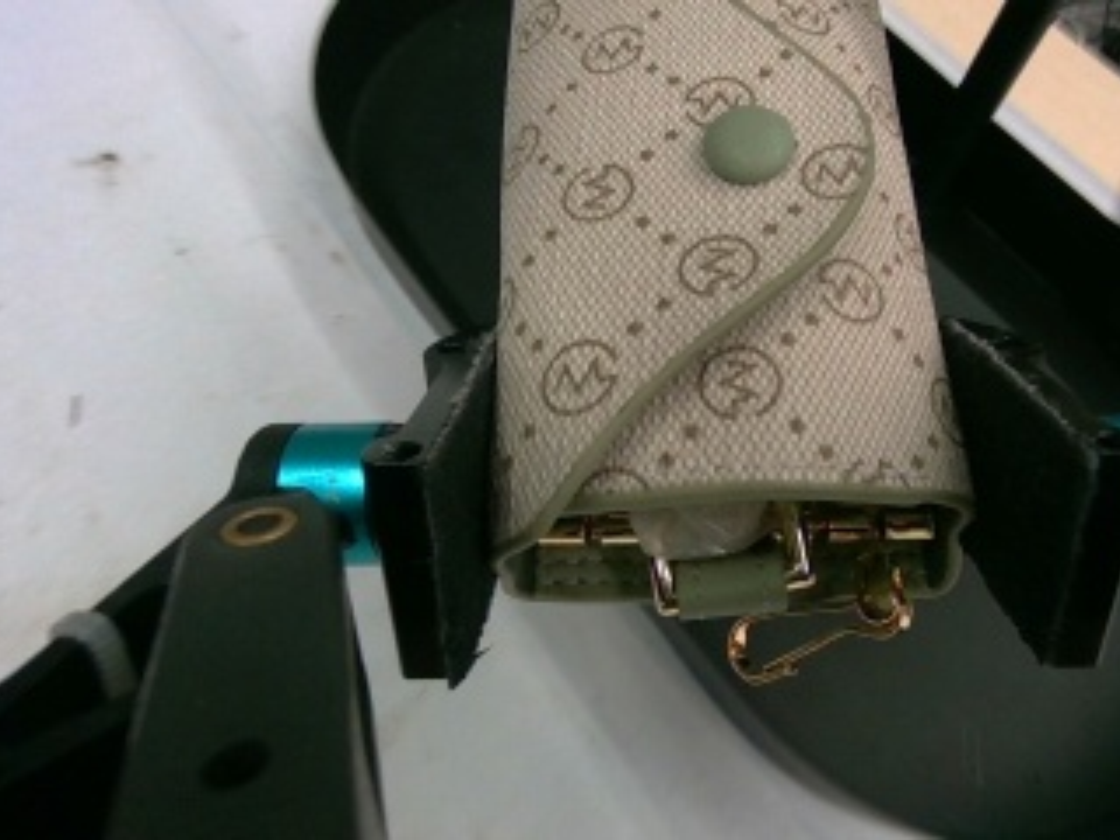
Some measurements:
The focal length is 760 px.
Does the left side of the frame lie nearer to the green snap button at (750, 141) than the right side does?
no
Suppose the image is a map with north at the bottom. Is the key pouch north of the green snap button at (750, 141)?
yes
